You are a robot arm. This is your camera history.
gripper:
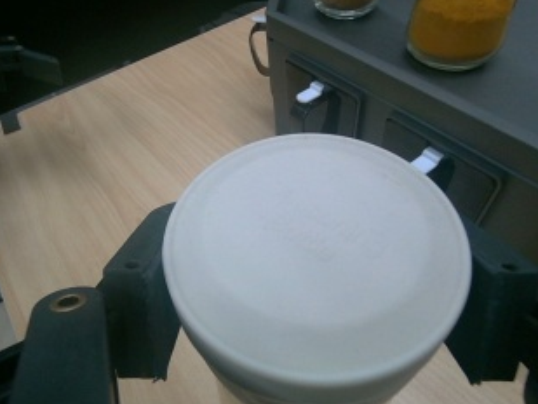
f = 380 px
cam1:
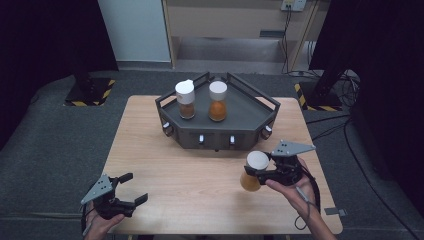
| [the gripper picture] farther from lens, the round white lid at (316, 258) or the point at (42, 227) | point at (42, 227) |
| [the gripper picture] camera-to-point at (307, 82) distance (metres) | 0.351 |
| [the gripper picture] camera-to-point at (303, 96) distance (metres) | 0.327 |
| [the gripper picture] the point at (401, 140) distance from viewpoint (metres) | 0.308 |
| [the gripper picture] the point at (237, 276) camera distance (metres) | 0.072 |
